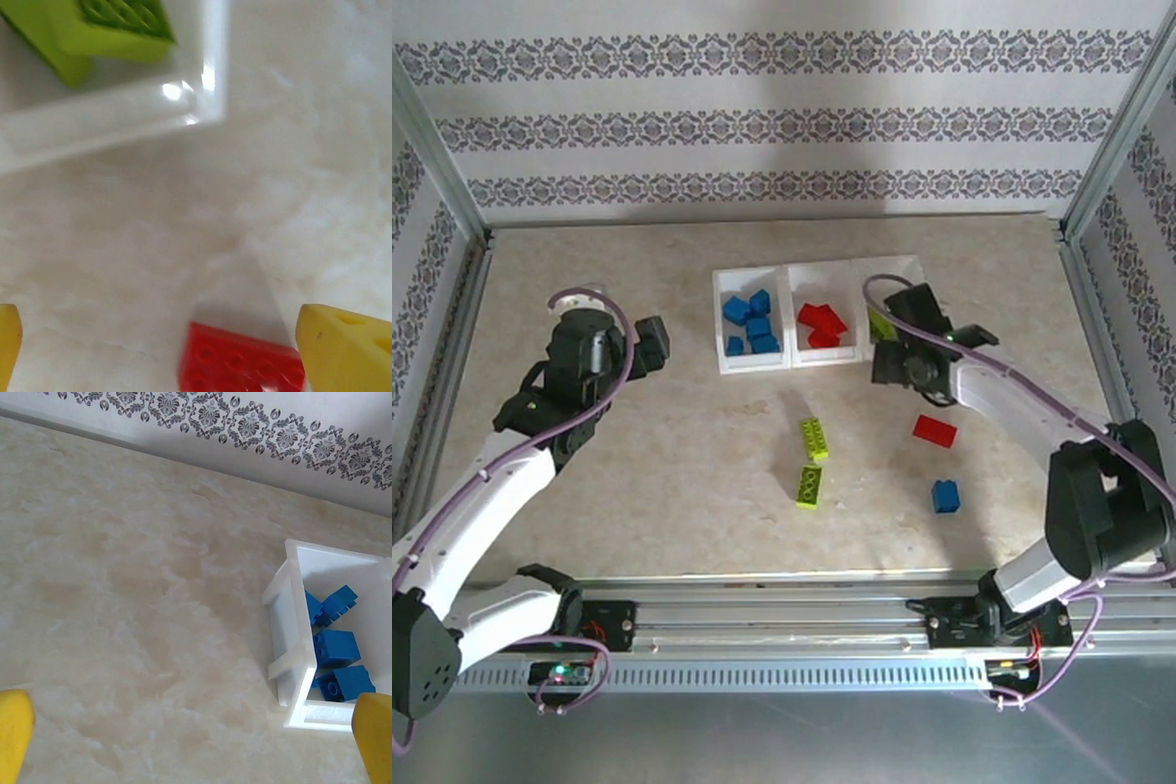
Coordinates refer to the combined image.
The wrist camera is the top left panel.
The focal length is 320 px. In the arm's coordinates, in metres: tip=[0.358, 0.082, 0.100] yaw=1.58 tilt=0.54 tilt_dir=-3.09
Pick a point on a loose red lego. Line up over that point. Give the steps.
Loose red lego: at (239, 364)
Where the gripper would land: (161, 274)
Error right in the picture ≈ 0.040 m
Error up in the picture ≈ -0.042 m
Picture right, in the arm's axes = (cos(yaw), sin(yaw)) = (cos(1.58), sin(1.58)) = (-0.009, 1.000)
Picture up, in the arm's axes = (-sin(yaw), cos(yaw)) = (-1.000, -0.009)
Move = error right × picture right + error up × picture up = 0.040 × (-0.009, 1.000) + (-0.042) × (-1.000, -0.009) = (0.042, 0.040) m
New position = tip + move = (0.358, 0.082) + (0.042, 0.040) = (0.400, 0.122) m
Distance to move = √(0.042² + 0.040²) = 0.058 m
Lined up to begin with (within 0.02 m)? 0.058 ≥ 0.02, so no
